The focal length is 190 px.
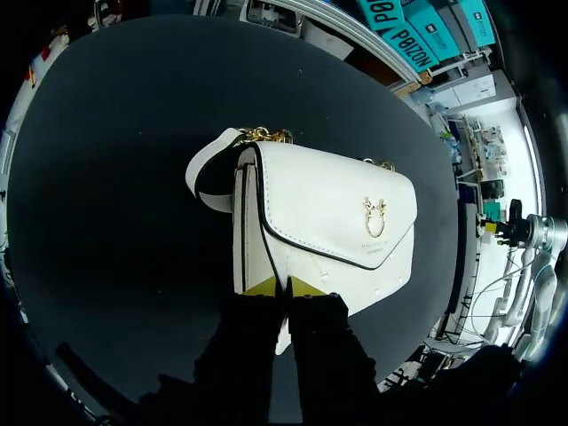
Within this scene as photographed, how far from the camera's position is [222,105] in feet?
0.52

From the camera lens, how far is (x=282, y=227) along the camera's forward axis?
0.344 feet

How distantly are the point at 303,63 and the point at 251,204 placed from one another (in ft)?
0.78

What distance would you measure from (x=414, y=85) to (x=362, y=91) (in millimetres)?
801

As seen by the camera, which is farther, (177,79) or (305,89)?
(305,89)

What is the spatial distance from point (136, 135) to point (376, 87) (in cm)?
41.7

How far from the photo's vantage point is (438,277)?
389mm

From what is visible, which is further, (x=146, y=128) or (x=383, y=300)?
(x=383, y=300)

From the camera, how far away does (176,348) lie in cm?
12.1

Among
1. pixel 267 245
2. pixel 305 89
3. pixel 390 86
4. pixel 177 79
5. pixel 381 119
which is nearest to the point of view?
pixel 267 245

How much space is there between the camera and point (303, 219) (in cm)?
11.2

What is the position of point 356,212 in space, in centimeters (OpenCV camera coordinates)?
(5.4, 0.1, 13.2)

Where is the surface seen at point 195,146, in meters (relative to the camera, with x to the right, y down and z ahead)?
(-0.077, -0.057, 0.145)

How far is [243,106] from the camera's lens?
0.17 meters

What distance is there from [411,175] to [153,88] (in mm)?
434

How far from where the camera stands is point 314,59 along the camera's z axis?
22.1cm

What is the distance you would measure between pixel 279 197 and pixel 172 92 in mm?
156

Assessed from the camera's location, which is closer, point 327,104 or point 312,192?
point 312,192

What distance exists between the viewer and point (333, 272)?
13.5 cm

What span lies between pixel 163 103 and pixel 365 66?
1.12m

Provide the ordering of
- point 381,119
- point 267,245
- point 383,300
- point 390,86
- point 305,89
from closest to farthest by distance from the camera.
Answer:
point 267,245, point 305,89, point 383,300, point 381,119, point 390,86

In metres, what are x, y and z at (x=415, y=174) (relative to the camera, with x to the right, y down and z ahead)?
(0.281, -0.079, 0.322)

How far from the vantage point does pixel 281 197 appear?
106 mm
